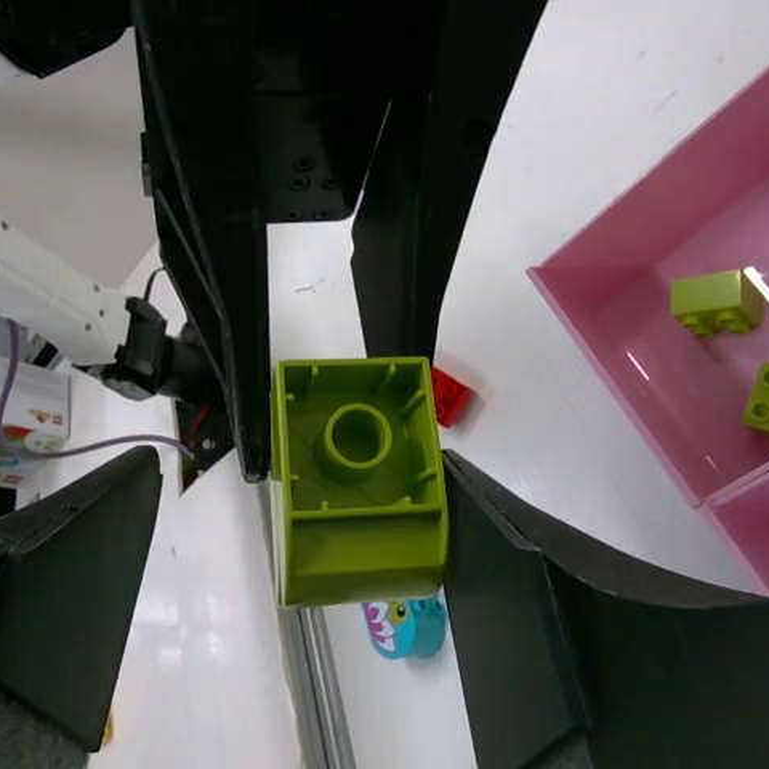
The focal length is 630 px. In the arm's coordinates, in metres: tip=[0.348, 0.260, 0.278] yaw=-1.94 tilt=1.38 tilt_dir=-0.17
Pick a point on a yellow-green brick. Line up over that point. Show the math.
Yellow-green brick: pixel (713, 303)
Where the gripper would land: (672, 568)
Error right in the picture ≈ 0.056 m
Error up in the picture ≈ 0.115 m
Picture right, in the arm's axes = (cos(yaw), sin(yaw)) = (cos(-1.94), sin(-1.94)) = (-0.361, -0.933)
Picture up, in the arm's axes = (-sin(yaw), cos(yaw)) = (0.933, -0.361)
Move = error right · picture right + error up · picture up = 0.056 · (-0.361, -0.933) + 0.115 · (0.933, -0.361) = (0.087, -0.094) m
Goal = tip + move = (0.348, 0.260) + (0.087, -0.094) = (0.435, 0.166) m
Distance to move = √(0.087² + (-0.094)²) = 0.128 m
Already lined up (within 0.02 m)? 0.128 ≥ 0.02, so no
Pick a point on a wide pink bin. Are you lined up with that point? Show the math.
Wide pink bin: pixel (728, 201)
Where the gripper would land: (672, 568)
Error right in the picture ≈ 0.072 m
Error up in the picture ≈ 0.183 m
Picture right, in the arm's axes = (cos(yaw), sin(yaw)) = (cos(-1.94), sin(-1.94)) = (-0.361, -0.933)
Picture up, in the arm's axes = (-sin(yaw), cos(yaw)) = (0.933, -0.361)
Move = error right · picture right + error up · picture up = 0.072 · (-0.361, -0.933) + 0.183 · (0.933, -0.361) = (0.145, -0.133) m
Goal = tip + move = (0.348, 0.260) + (0.145, -0.133) = (0.493, 0.127) m
Distance to move = √(0.145² + (-0.133)²) = 0.197 m
Lined up (within 0.02 m)? 0.197 ≥ 0.02, so no
